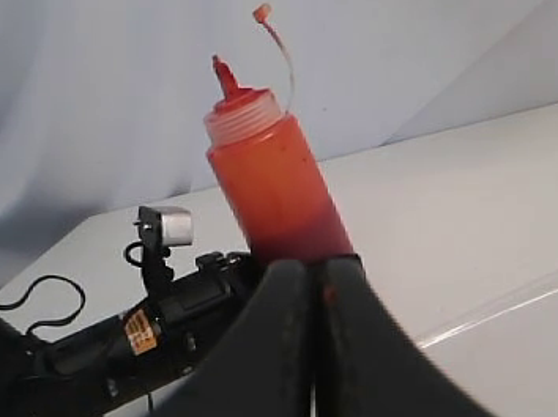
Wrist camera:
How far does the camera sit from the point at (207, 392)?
80 mm

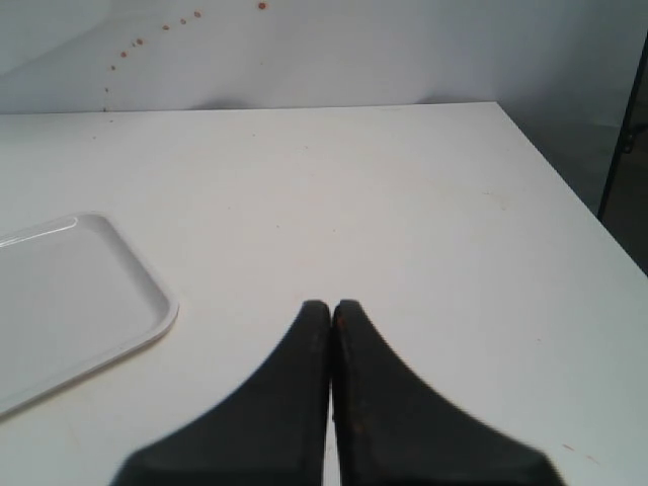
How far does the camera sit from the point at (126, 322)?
367 mm

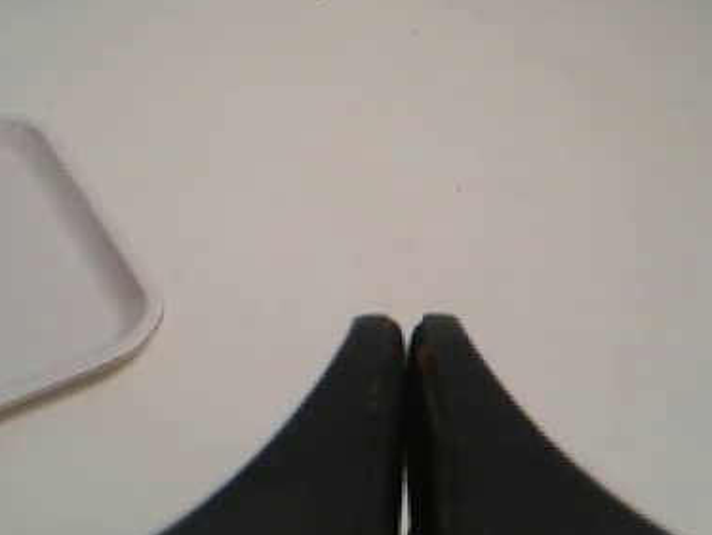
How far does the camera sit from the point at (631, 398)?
360 mm

